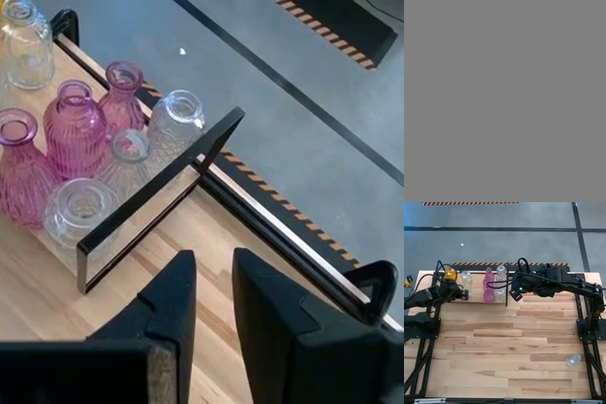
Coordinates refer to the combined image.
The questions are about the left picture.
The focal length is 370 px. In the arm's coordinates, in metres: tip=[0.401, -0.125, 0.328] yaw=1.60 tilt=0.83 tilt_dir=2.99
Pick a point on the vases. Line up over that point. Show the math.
Vases: pixel (74, 135)
Going straight down, the gripper lands at: (131, 349)
Offset right in the picture ≈ -0.075 m
Offset up in the picture ≈ 0.176 m
Picture right, in the arm's axes = (cos(yaw), sin(yaw)) = (cos(1.60), sin(1.60)) = (-0.029, 1.000)
Picture up, in the arm's axes = (-sin(yaw), cos(yaw)) = (-1.000, -0.029)
Move = offset right × picture right + offset up × picture up = -0.075 × (-0.029, 1.000) + 0.176 × (-1.000, -0.029) = (-0.174, -0.080) m
Goal = tip + move = (0.401, -0.125) + (-0.174, -0.080) = (0.227, -0.205) m
Distance to move = √((-0.174)² + (-0.080)²) = 0.192 m
Lined up already (within 0.02 m)? 0.192 ≥ 0.02, so no
